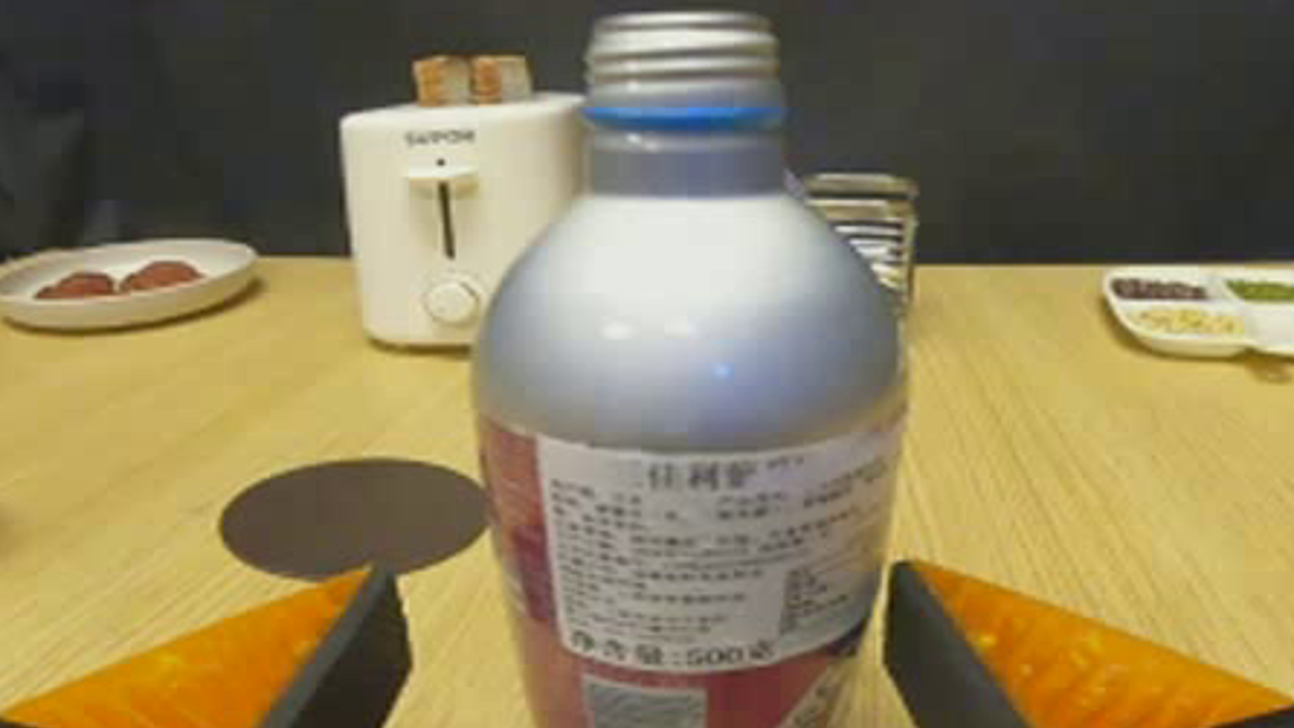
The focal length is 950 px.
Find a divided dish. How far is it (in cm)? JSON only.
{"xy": [1237, 314], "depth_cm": 51.3}
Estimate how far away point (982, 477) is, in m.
0.366
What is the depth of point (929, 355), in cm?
53.0
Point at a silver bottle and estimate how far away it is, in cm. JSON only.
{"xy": [686, 456], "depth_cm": 13.4}
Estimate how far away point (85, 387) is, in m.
0.488
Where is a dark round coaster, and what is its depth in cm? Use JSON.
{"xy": [355, 517], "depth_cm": 34.1}
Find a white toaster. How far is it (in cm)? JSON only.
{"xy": [451, 216], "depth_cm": 54.1}
